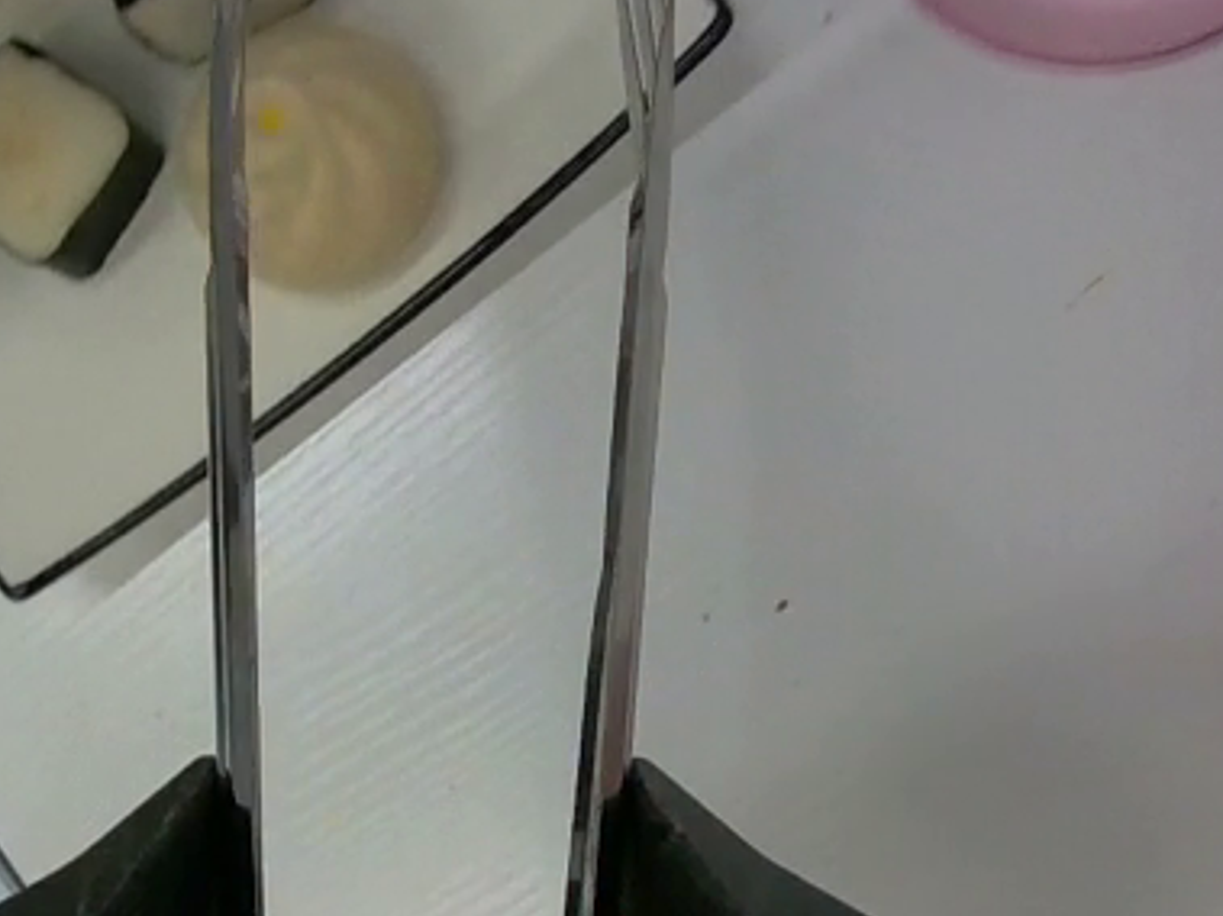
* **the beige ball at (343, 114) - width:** 4.4 centimeters
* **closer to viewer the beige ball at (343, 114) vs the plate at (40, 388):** the beige ball
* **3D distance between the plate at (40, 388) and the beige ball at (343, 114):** 10.5 centimeters
